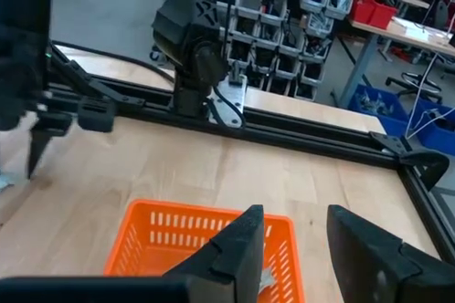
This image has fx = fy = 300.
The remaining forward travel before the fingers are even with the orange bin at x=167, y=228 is 0.148 m.
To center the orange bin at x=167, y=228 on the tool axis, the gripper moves 0.105 m to the left and 0.100 m down.
